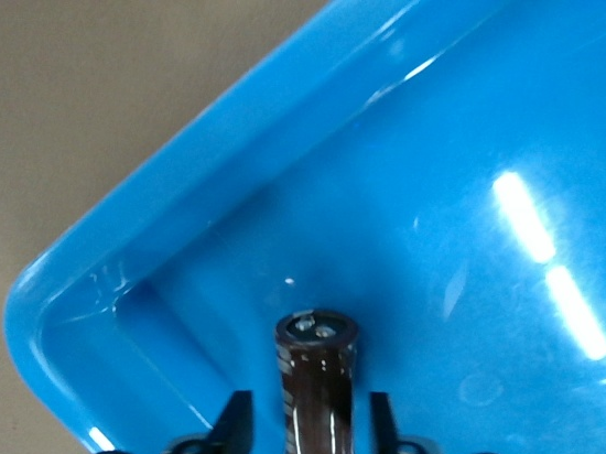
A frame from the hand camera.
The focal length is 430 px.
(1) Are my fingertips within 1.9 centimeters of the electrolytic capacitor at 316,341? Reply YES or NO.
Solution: NO
